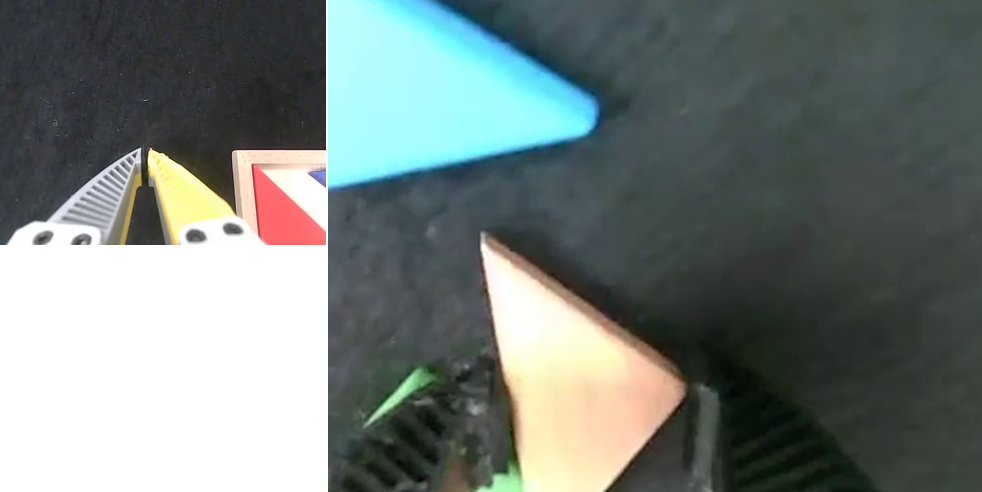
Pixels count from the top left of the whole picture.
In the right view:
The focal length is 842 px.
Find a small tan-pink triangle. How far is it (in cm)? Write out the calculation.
Location: (570, 375)
Endpoints: (511, 398), (671, 369)
Apparent size = sqrt((671 - 511)^2 + (398 - 369)^2) = 163 px
True size: about 2.4 cm
Depth = focal length * true size / apparent size = 842 * 2.4 / 163 = 12.4 cm
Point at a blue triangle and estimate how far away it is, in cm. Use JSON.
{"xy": [375, 58], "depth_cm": 9.7}
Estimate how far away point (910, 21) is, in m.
0.09
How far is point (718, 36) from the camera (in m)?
0.10
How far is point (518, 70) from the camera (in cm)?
9.7
